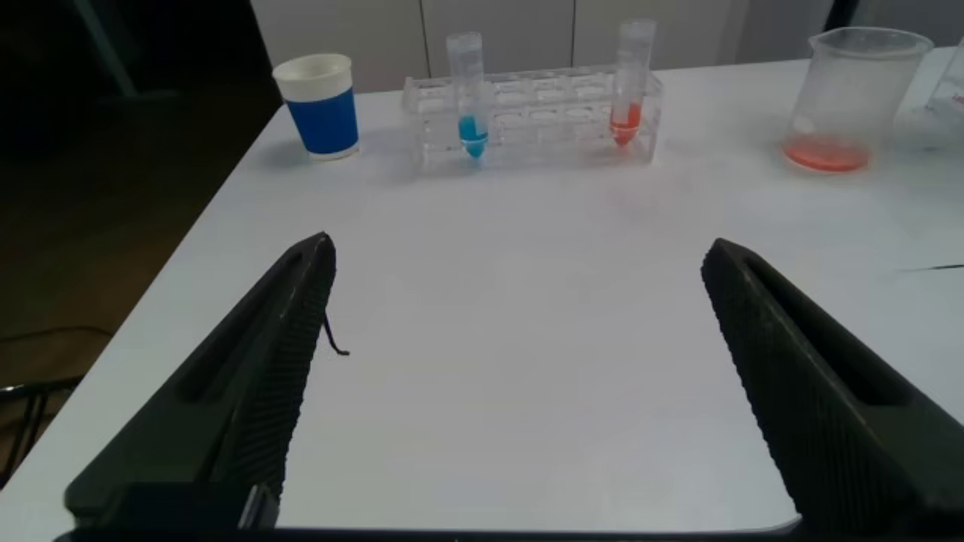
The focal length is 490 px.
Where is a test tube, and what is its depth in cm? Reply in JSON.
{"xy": [463, 44], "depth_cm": 43.6}
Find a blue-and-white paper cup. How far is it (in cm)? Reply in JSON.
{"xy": [298, 76], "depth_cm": 50.4}
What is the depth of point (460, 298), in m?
0.350
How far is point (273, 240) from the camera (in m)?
0.421
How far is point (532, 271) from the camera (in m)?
0.366
